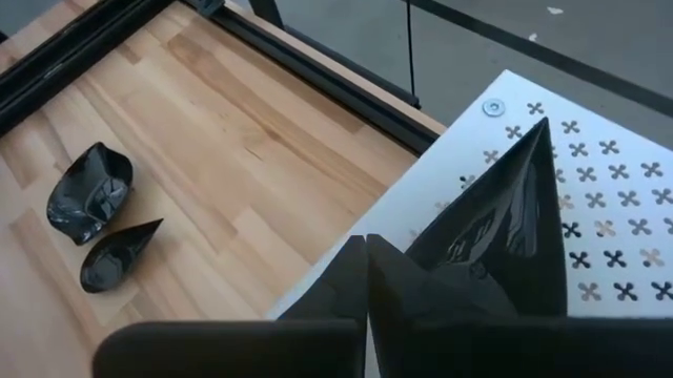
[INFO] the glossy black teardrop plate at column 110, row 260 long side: 3 inches
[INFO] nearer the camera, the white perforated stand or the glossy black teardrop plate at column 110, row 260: the white perforated stand
